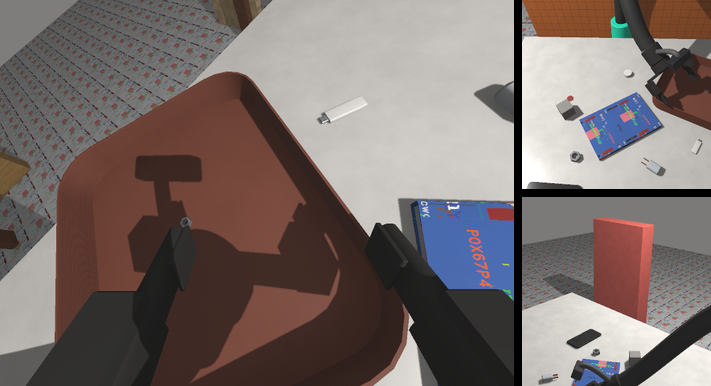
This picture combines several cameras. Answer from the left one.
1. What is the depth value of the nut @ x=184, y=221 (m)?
0.200
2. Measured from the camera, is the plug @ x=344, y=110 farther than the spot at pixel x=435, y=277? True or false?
True
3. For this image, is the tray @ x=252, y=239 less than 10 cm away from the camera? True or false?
False
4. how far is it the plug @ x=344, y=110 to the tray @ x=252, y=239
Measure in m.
0.158
